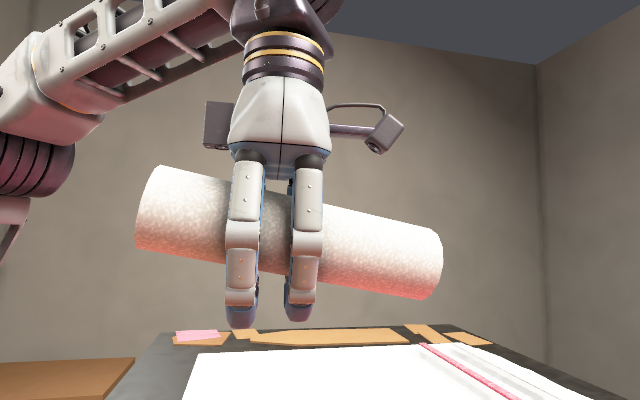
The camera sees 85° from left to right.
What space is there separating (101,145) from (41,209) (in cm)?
51.3

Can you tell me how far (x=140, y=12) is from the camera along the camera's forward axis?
0.956ft

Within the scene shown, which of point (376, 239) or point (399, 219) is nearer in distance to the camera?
point (376, 239)

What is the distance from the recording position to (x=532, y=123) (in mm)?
2974

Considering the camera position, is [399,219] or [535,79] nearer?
[399,219]

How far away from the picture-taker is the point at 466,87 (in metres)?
2.864

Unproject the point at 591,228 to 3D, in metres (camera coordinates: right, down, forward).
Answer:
(1.936, 0.203, 2.487)

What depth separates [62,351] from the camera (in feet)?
6.773

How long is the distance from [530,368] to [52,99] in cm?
113.9

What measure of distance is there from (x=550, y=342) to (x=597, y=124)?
5.568 ft

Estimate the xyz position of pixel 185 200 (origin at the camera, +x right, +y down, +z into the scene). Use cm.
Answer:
(-8.0, 0.0, 20.7)

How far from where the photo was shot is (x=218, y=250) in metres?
0.215

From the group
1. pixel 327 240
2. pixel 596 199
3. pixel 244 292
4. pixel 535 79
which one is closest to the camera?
pixel 244 292

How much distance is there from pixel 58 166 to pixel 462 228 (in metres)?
2.736

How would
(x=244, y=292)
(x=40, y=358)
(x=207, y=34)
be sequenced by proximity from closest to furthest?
(x=244, y=292) → (x=207, y=34) → (x=40, y=358)

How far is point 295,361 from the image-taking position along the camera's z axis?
90.2 cm

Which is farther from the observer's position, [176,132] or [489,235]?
[489,235]

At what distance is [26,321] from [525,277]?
345.9 cm

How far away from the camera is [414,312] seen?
2572 millimetres

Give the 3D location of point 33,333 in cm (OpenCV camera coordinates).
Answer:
(-167.7, 78.1, 204.2)

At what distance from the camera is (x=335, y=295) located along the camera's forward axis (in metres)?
2.455

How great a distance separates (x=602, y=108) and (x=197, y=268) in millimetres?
2997

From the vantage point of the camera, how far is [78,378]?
1659 millimetres
